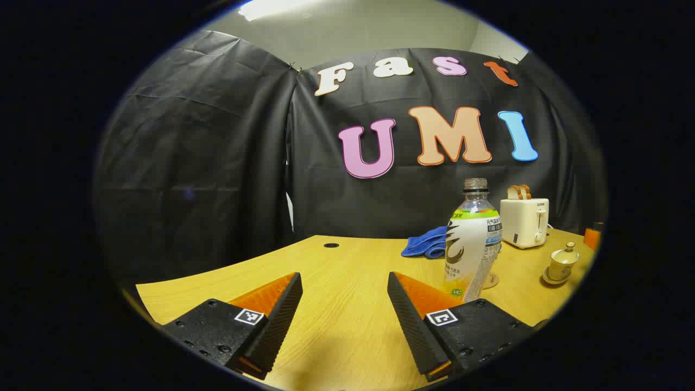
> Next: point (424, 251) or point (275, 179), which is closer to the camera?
Going with point (424, 251).
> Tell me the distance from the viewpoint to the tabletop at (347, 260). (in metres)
Roughly 0.473m.
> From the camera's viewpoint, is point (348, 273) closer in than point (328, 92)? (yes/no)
yes
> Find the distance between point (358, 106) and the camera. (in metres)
Looks like 0.815m.
